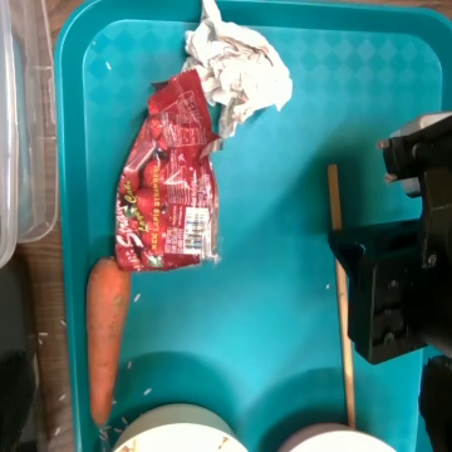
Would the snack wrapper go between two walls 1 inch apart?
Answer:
No
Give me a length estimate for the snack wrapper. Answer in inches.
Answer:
4.9 inches
